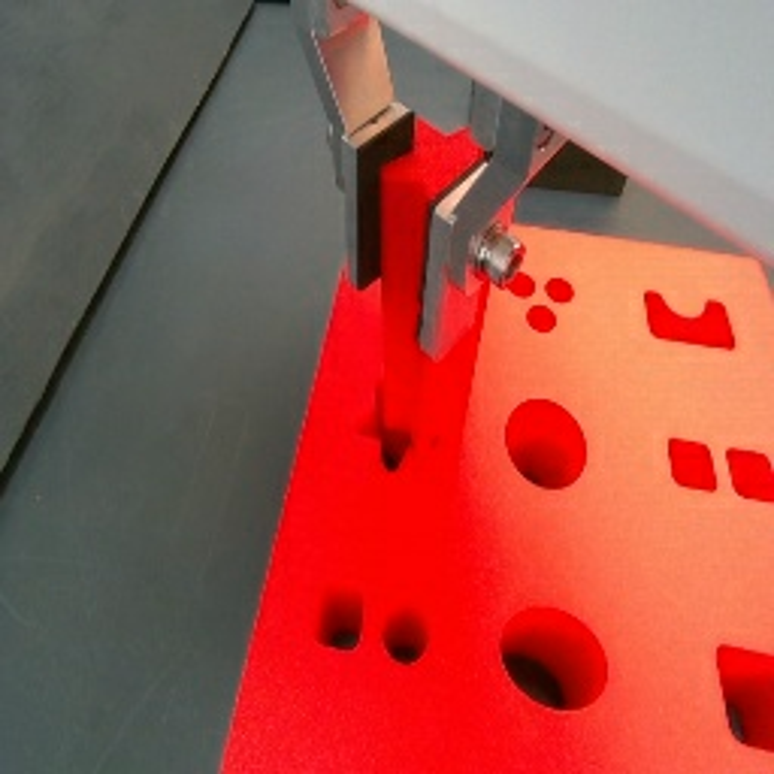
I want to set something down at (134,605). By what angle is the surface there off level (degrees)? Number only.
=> 0
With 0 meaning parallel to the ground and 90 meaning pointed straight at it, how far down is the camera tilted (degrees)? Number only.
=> 53
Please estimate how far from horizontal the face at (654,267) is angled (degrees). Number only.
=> 1
